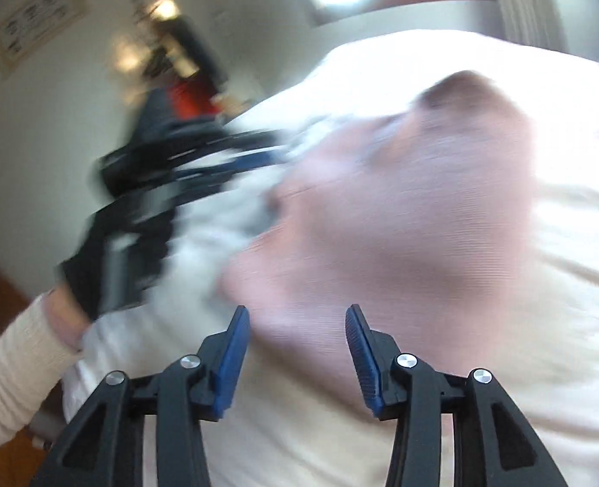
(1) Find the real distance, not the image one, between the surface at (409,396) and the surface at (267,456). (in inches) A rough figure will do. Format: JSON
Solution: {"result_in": 5}
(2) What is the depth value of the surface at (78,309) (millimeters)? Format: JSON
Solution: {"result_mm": 141}
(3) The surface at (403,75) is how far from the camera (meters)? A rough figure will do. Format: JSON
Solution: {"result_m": 0.45}
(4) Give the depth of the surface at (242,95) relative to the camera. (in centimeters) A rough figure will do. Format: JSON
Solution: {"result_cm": 226}
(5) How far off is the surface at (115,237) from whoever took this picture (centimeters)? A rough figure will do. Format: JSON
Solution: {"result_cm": 16}
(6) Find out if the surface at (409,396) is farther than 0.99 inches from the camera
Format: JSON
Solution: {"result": true}
